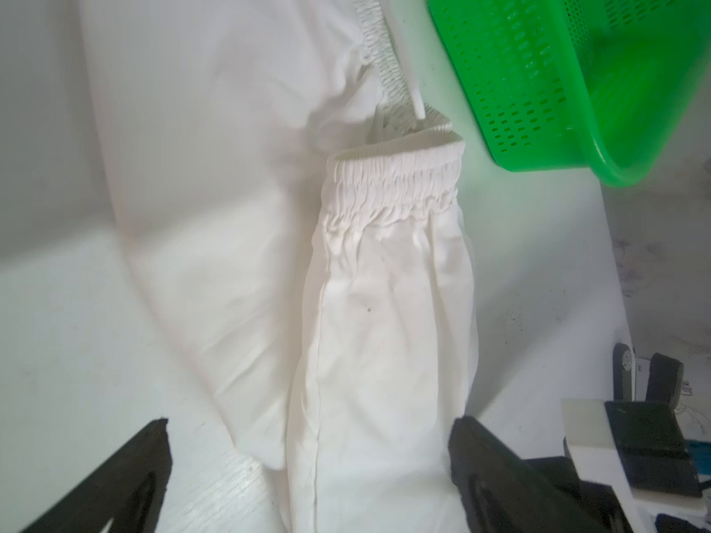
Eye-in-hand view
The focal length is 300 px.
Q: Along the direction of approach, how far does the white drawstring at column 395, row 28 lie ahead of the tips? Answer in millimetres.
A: about 253 millimetres
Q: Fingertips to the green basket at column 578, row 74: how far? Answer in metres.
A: about 0.279 metres
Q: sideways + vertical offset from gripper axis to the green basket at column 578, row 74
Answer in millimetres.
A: 185 millimetres right and 104 millimetres up
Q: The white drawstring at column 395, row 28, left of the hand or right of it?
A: right
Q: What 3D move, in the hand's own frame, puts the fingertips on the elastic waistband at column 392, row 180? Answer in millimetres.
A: 45 millimetres right, 49 millimetres up and 115 millimetres forward
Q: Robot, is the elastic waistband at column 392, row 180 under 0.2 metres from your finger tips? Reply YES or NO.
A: YES
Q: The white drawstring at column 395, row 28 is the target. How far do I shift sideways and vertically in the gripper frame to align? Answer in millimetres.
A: 69 millimetres right and 141 millimetres up
